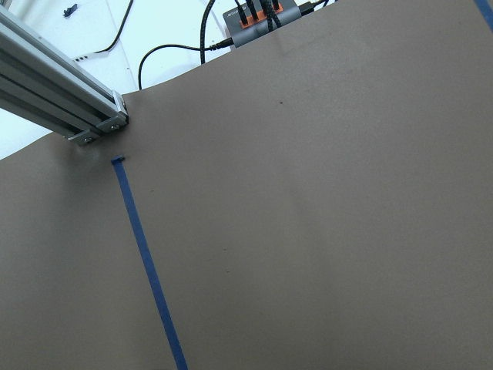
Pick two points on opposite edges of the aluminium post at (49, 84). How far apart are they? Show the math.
Physical size ≈ 6.7 cm
Edge pixels: (24, 118), (69, 58)
Size in the image = √((69 - 24)² + (118 - 58)²) = 75 px
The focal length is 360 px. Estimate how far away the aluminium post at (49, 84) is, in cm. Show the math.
Distance from the camera = focal length × physical size / size in the image = 360 × 6.7 / 75 = 32.2 cm
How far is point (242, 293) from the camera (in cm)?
33.8
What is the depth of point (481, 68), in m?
0.34
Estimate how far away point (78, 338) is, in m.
0.36
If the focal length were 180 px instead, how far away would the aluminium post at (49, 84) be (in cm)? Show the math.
Distance from the camera = focal length × physical size / size in the image = 180 × 6.7 / 75 = 16.1 cm
